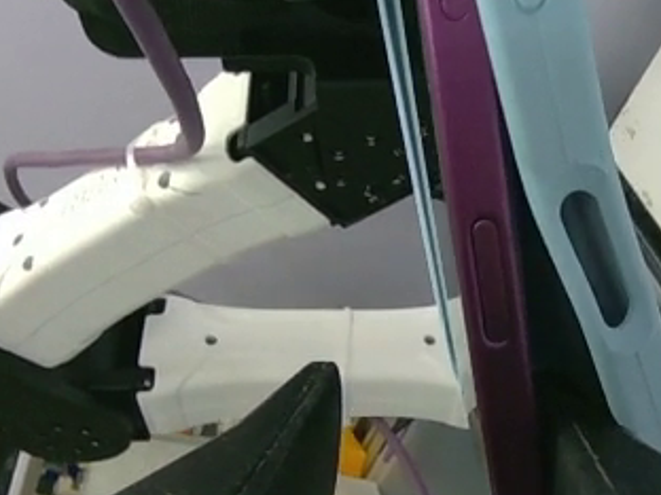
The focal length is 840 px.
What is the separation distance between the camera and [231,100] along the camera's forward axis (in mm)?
329

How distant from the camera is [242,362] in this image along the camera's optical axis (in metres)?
0.461

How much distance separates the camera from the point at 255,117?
315mm

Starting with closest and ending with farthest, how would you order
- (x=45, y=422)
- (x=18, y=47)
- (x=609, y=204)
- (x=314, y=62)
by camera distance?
(x=609, y=204) → (x=314, y=62) → (x=45, y=422) → (x=18, y=47)

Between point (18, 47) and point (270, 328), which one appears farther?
point (18, 47)

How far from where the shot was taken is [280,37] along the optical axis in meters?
0.285

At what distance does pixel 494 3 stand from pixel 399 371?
0.386 meters

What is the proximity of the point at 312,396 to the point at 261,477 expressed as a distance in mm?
32

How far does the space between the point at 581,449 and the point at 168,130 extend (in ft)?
0.925

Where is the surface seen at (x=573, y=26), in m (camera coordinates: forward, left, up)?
(0.093, -0.027, 0.025)

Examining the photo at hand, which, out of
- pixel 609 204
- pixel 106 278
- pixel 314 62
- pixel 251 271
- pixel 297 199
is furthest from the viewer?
pixel 251 271

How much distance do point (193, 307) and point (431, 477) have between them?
1.464 ft

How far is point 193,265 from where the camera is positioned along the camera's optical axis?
0.378 m

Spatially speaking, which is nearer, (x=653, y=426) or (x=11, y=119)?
(x=653, y=426)

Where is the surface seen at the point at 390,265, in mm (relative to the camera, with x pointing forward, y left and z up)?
(816, -60, -18)

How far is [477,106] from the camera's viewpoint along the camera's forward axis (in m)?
0.102

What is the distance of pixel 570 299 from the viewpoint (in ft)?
0.345

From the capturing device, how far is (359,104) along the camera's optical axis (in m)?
0.279

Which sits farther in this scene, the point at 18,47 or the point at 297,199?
the point at 18,47

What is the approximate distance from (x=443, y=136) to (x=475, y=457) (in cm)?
69.5

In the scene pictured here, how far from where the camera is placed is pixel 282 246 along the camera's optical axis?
796 mm

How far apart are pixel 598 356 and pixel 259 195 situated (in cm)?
23.4

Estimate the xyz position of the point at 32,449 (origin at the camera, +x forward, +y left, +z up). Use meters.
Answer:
(0.465, 0.157, -0.108)
